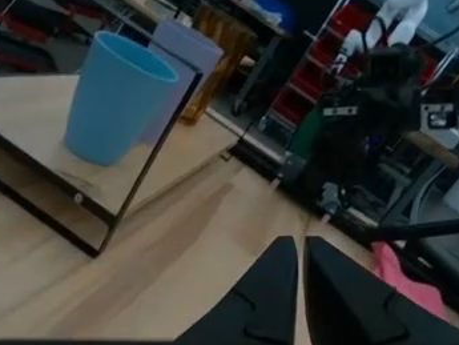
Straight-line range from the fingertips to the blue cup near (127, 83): 290 mm.
